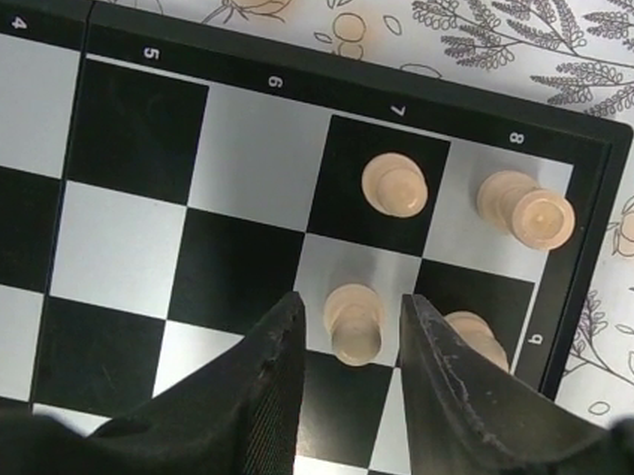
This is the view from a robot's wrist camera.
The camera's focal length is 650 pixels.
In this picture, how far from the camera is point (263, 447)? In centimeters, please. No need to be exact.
8
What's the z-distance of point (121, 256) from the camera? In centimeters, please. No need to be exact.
17
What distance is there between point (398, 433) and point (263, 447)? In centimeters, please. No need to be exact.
11
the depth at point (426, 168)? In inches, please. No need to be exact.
7
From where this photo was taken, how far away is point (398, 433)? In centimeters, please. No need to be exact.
18
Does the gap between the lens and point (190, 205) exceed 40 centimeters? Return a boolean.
False
